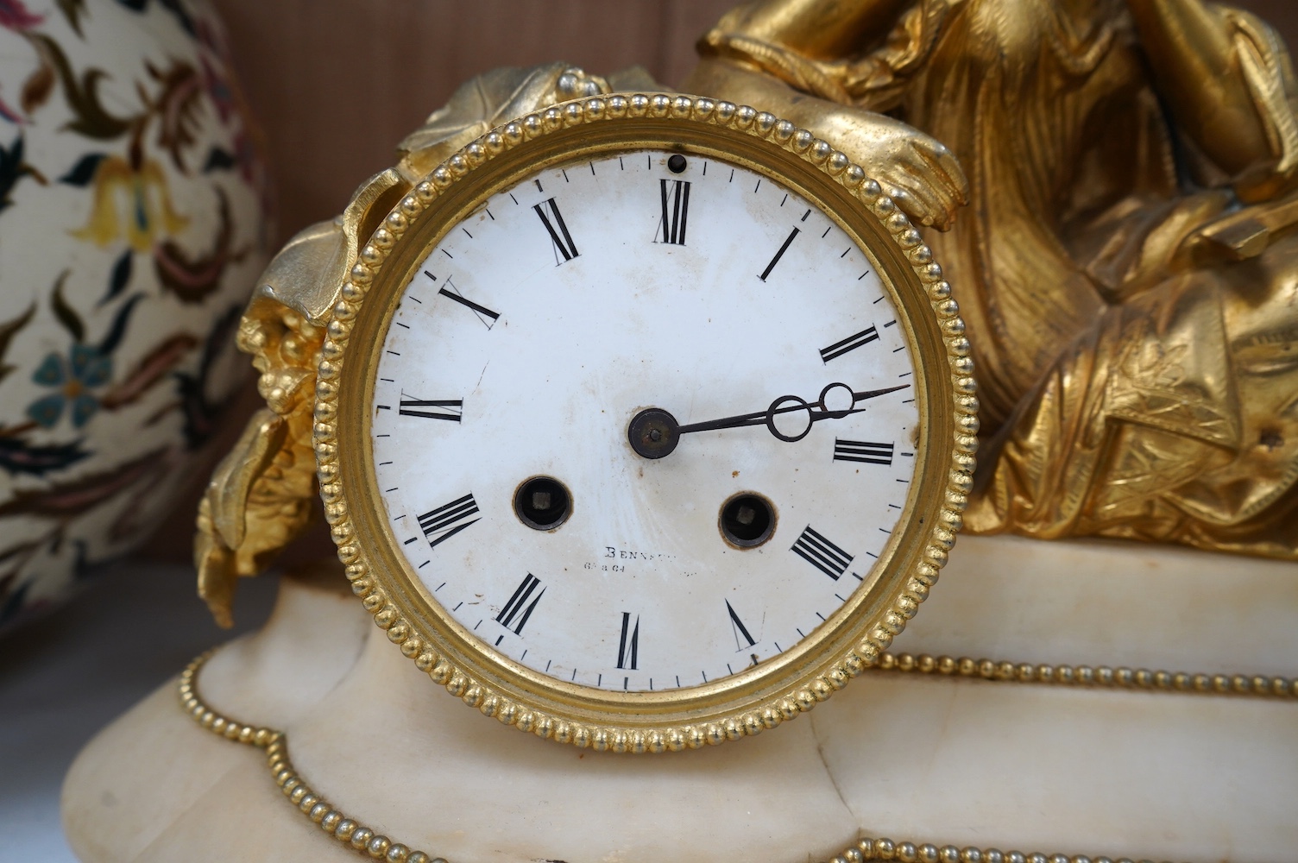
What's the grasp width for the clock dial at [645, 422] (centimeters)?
8.9 cm

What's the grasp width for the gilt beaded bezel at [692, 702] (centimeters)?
10.5 cm

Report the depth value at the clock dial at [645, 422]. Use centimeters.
22.7 cm

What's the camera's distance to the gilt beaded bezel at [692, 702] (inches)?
9.1 in

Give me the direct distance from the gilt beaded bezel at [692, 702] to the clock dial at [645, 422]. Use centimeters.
4.6 cm

